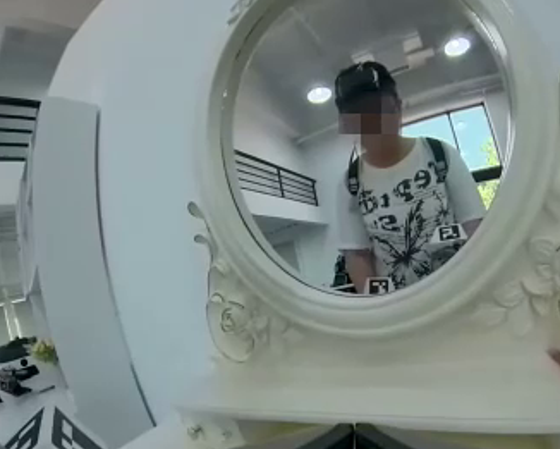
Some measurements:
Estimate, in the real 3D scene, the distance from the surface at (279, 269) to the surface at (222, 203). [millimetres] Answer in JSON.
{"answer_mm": 154}
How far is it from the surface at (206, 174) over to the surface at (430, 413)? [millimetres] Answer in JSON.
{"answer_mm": 486}
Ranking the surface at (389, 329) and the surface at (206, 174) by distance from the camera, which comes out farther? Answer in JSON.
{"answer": "surface at (206, 174)"}
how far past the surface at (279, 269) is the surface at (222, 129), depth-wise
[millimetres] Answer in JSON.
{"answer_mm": 101}
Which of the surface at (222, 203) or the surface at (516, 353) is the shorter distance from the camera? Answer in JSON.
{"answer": "surface at (516, 353)"}
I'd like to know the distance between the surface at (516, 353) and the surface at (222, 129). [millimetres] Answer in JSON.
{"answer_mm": 580}
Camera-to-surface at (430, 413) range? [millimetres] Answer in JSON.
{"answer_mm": 168}
